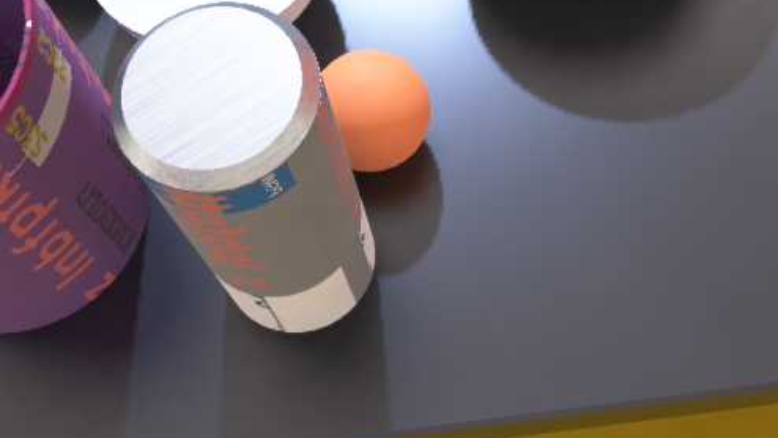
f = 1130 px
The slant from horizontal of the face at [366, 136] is 51 degrees.
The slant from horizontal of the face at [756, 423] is 0 degrees.
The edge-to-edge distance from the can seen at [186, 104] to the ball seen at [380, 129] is 0.007 metres.
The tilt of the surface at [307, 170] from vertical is 0 degrees.
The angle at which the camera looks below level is 68 degrees.
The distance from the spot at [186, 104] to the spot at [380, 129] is 0.112 metres.
